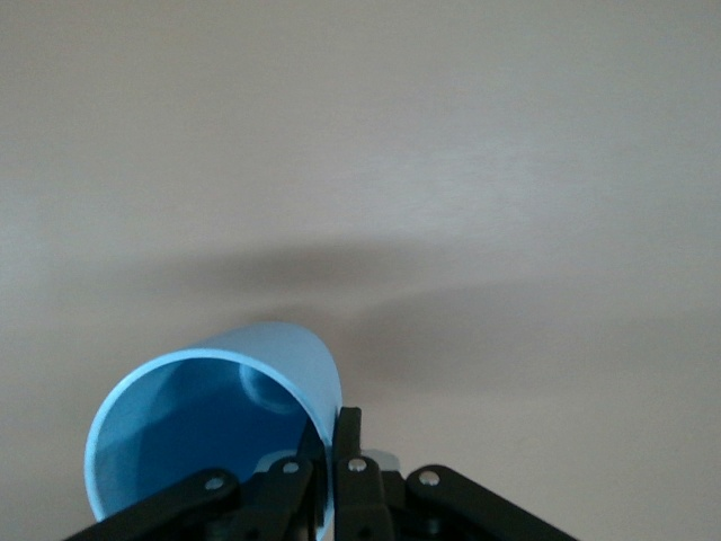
Question: Give the depth of the pinched cup at (227, 418) relative to the camera. Give it in inches. Round it.
Answer: 8

Question: Judge whether the point at (132, 479) lies more than 9 inches away from the camera.
Answer: No

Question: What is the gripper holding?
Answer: A light blue cup, by its rim

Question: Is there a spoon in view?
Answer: No, no spoon is visible.

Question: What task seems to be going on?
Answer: Picking up or placing a cup

